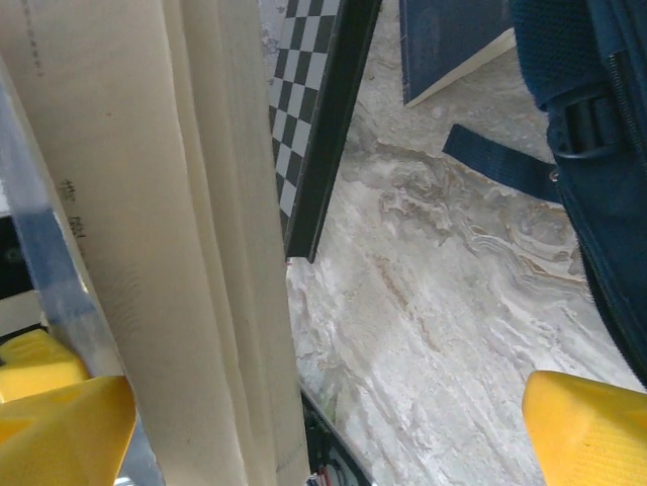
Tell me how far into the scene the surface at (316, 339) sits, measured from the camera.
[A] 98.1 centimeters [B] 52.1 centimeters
B

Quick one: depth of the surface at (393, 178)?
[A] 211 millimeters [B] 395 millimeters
B

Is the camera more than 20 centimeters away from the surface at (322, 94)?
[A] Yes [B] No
A

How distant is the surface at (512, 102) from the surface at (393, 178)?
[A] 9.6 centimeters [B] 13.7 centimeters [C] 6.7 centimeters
B

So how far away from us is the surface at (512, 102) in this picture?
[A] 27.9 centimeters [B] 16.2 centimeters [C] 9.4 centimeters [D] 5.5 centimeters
A

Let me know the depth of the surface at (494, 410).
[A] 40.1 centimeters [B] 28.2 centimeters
B

